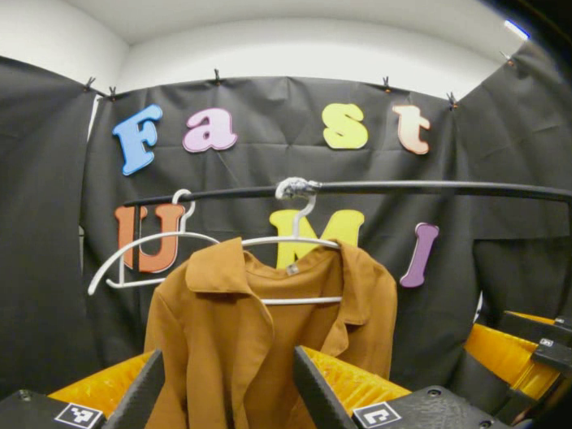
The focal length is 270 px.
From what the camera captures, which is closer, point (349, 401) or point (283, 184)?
point (349, 401)

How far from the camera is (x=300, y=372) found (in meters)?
0.122

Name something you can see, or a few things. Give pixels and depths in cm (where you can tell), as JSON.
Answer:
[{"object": "white wire hanger", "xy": [282, 244]}, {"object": "black rail", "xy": [444, 188], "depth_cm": 27.5}, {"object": "rust-brown collared shirt", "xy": [259, 357], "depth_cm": 26.4}]

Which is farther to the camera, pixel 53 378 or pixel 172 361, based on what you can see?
pixel 53 378

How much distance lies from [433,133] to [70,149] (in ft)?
4.956

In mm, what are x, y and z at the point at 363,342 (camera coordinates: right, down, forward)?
(113, 188, 297)

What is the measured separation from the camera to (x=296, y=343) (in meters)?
0.319

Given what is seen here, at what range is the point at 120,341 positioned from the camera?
764mm

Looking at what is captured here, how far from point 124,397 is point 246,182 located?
34.72 inches

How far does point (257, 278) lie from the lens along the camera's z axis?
32.0 cm

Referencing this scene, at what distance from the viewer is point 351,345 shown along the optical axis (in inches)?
11.63

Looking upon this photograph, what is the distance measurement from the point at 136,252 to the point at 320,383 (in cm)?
53.3

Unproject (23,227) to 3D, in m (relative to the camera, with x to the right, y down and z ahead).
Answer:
(-0.874, 0.023, 0.534)

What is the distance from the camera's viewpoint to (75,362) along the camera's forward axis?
566 millimetres

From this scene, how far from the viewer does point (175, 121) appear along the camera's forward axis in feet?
3.195

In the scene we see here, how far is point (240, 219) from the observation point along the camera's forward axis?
88.9 cm

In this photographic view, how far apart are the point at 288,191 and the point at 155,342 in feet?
0.926

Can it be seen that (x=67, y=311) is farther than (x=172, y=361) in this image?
Yes
